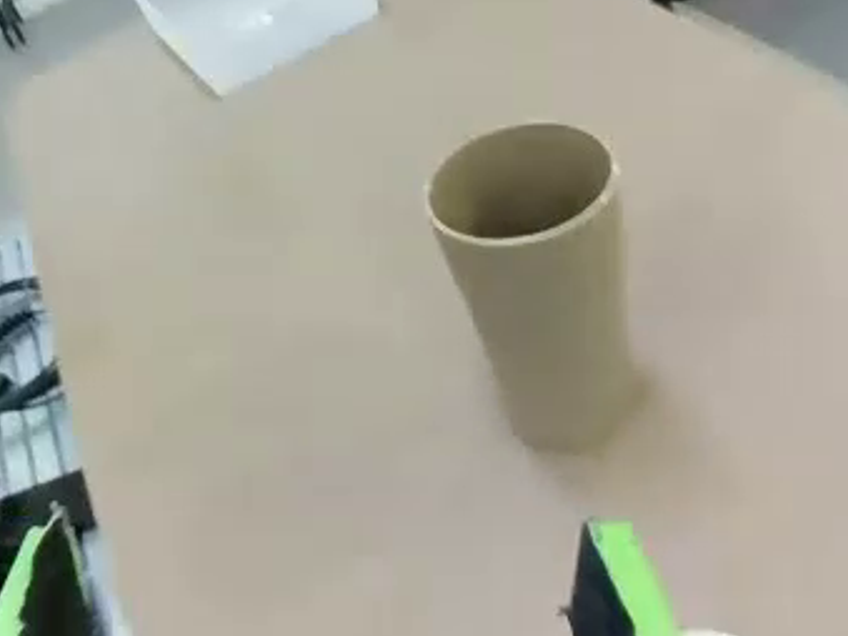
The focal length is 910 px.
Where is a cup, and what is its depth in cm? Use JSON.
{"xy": [536, 281], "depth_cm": 36.8}
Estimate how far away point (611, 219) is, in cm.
36.3
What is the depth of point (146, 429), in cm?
57.6
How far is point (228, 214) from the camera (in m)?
0.726
